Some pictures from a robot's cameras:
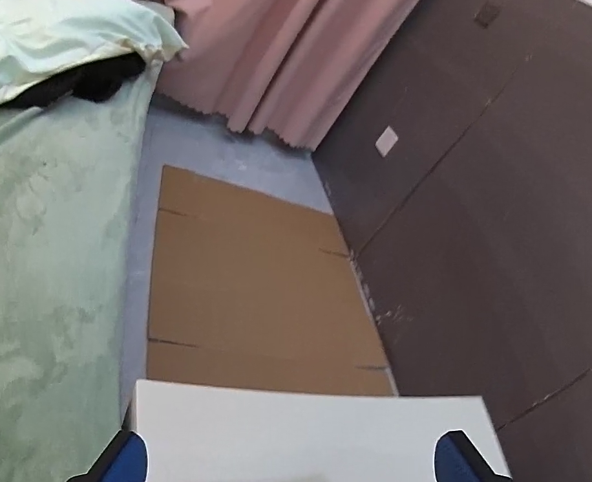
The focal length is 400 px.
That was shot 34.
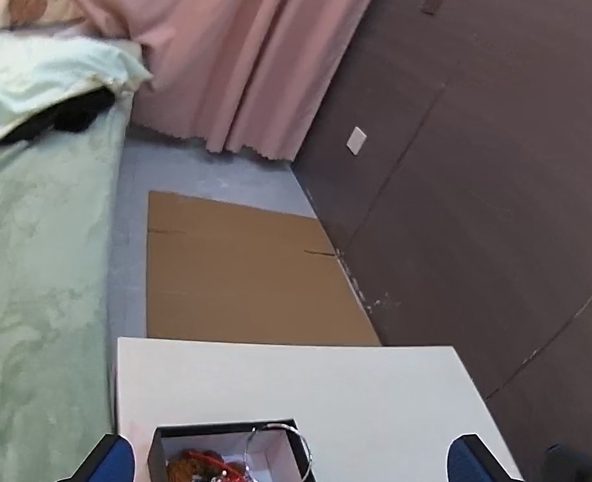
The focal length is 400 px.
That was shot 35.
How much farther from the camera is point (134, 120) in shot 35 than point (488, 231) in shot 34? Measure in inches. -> 23.0 inches
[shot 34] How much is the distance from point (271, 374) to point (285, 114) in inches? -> Roughly 44.4 inches
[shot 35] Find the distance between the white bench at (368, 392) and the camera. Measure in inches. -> Roughly 15.9 inches
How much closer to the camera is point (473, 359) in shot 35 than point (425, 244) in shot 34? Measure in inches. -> 10.2 inches
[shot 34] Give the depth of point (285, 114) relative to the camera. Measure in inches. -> Roughly 64.4 inches
